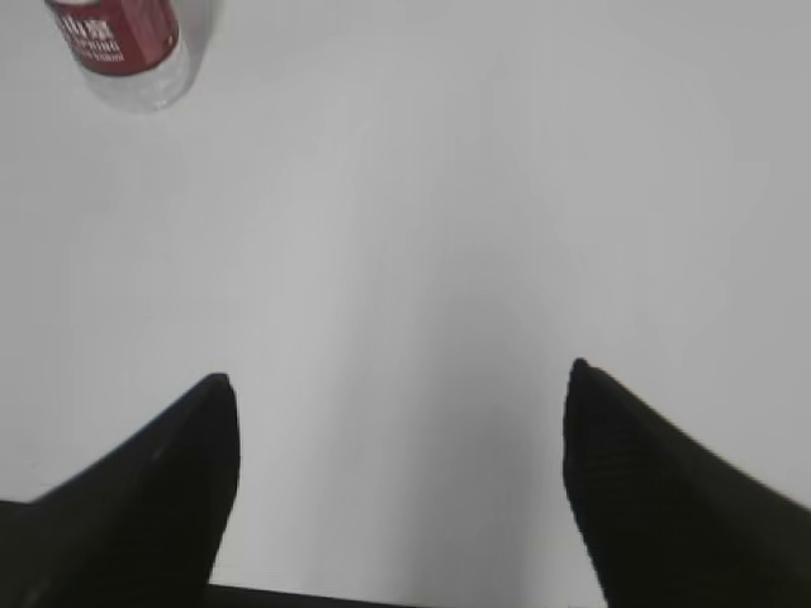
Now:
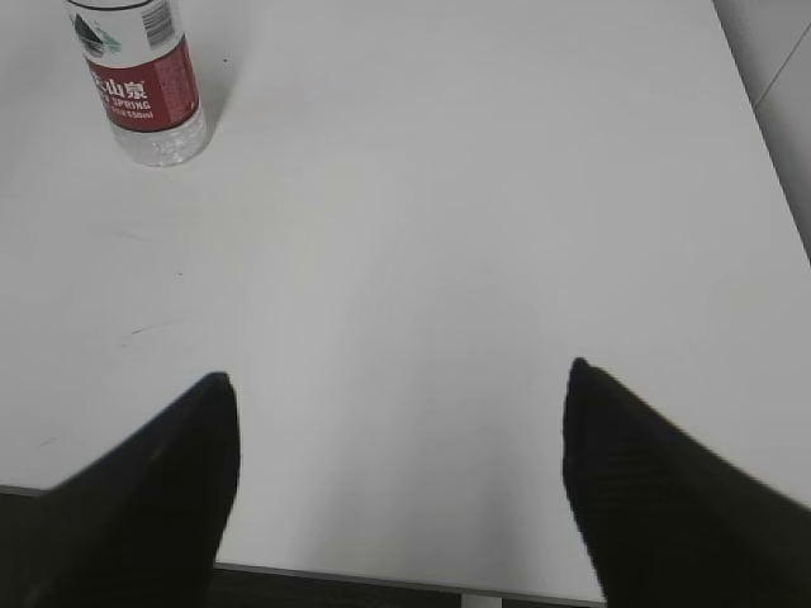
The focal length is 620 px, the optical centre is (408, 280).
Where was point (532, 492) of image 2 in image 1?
[547, 508]
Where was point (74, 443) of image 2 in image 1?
[53, 445]
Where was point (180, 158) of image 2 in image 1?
[162, 102]
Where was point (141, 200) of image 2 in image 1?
[118, 154]
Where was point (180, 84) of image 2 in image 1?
[153, 19]
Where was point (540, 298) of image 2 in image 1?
[566, 280]
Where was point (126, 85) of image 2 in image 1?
[87, 23]
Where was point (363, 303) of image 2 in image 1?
[367, 284]
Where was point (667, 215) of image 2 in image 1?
[717, 179]
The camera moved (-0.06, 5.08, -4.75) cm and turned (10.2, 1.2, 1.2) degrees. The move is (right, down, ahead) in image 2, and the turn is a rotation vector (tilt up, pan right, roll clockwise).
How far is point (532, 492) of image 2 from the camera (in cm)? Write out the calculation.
Match in image 1: (547, 508)
Lens distortion: small
With the camera's turn undone = (547, 508) rotated by (-10.2, -1.2, -1.2) degrees = (551, 639)
Parallax in y = 639 − 492 = 147 px
Pixels from centre = 639 − 280 = 359 px
Depth = (focal length × move down − pixels from centre × move ahead) / parallax = (620 × 5.08 − 359 × (-4.75)) / 147 = (3149.6 − (-1705.25)) / 147 = 4854.85 / 147 = 33.0 cm
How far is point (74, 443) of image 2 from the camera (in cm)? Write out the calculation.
Match in image 1: (53, 445)
Lens distortion: small
With the camera's turn undone = (53, 445) rotated by (-10.2, -1.2, -1.2) degrees = (15, 582)
Parallax in y = 582 − 443 = 139 px
Pixels from centre = 582 − 280 = 302 px
Depth = (focal length × move down − pixels from centre × move ahead) / parallax = (620 × 5.08 − 302 × (-4.75)) / 139 = (3149.6 − (-1434.5)) / 139 = 4584.1 / 139 = 33.0 cm
